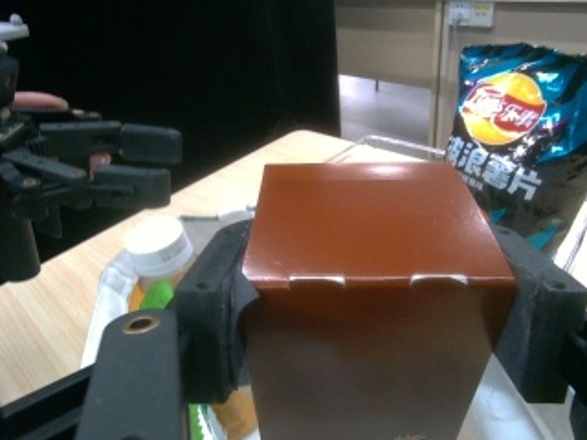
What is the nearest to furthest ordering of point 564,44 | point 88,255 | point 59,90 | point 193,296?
1. point 193,296
2. point 88,255
3. point 59,90
4. point 564,44

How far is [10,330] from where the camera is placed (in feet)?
1.352

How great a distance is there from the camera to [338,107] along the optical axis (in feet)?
5.101

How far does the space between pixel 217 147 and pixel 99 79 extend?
45.0 cm

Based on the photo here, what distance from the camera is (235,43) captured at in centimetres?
140.3

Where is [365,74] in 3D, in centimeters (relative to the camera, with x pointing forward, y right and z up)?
(185.1, 34.4, 68.6)

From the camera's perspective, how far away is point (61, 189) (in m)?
0.225

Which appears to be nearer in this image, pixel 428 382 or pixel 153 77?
pixel 428 382

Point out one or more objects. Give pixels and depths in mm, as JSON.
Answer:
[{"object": "box", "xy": [369, 248], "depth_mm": 78}]

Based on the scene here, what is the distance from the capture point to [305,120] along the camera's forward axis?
163.1 centimetres

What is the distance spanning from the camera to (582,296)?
6.4cm

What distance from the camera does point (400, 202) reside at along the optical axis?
9.2 centimetres

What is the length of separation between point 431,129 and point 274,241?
1.823 m

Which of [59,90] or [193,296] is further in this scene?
[59,90]

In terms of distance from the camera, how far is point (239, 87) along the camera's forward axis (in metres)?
1.475

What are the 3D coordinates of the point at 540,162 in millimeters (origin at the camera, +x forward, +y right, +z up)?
(268, 175, 41)

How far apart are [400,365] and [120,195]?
0.204 m
